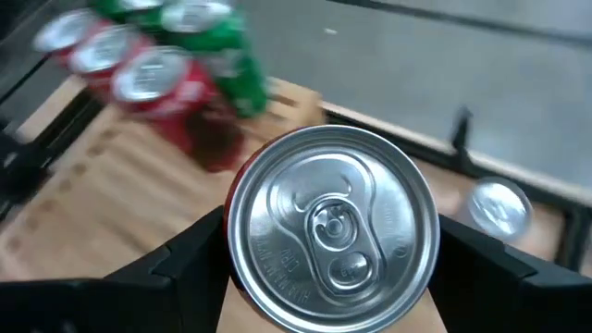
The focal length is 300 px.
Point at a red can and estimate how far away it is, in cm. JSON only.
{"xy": [165, 89], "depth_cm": 21.3}
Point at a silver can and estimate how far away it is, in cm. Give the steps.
Position in the image: (334, 225)
Opposite edges: (228, 228), (438, 228)
Apparent size = 438 - 228 = 210 px
Physical size ≈ 5.3 cm
Depth = focal length × physical size / apparent size = 300 × 5.3 / 210 = 7.6 cm
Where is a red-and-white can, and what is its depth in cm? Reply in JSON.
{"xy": [77, 24], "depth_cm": 28.3}
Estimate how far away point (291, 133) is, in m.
0.08
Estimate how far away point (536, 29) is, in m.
1.51
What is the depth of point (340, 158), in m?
0.08
